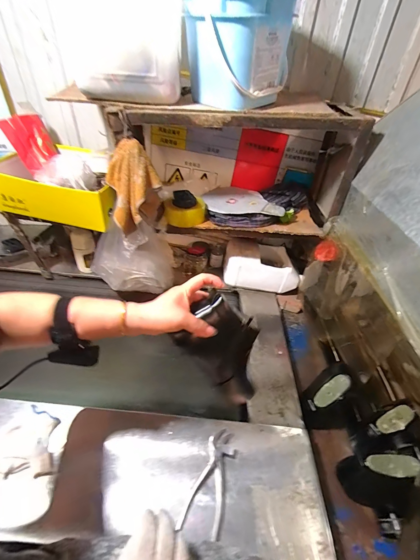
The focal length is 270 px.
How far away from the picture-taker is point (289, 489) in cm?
52.2

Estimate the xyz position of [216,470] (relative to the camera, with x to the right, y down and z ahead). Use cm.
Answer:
(1.2, 38.2, 53.8)

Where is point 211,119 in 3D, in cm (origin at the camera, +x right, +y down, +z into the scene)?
(0.4, -37.3, 62.2)

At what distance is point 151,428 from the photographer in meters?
0.581

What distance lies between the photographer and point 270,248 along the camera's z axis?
3.567ft

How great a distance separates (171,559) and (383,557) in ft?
1.501

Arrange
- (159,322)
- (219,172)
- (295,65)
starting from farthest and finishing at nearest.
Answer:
(219,172)
(295,65)
(159,322)

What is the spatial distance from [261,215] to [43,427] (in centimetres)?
74.7

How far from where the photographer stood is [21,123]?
741 mm

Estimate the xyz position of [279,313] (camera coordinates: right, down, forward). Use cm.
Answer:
(26.0, 12.4, 99.9)

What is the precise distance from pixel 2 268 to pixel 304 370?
1.092 meters

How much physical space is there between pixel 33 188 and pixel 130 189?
0.856ft

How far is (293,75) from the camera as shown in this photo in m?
0.804

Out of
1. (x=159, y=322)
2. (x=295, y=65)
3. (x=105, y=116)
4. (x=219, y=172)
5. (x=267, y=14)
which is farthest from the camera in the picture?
(x=219, y=172)

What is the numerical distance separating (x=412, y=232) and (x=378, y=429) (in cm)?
43.8

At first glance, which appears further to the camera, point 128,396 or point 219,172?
point 219,172

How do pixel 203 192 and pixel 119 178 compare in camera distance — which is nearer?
pixel 119 178

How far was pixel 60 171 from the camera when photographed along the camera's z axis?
2.440 ft

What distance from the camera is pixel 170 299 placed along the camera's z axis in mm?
421

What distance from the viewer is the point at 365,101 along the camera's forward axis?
806 mm

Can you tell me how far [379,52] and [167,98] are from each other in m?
0.618

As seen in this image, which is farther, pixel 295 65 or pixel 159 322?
pixel 295 65

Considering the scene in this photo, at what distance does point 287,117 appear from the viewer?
62.6 centimetres
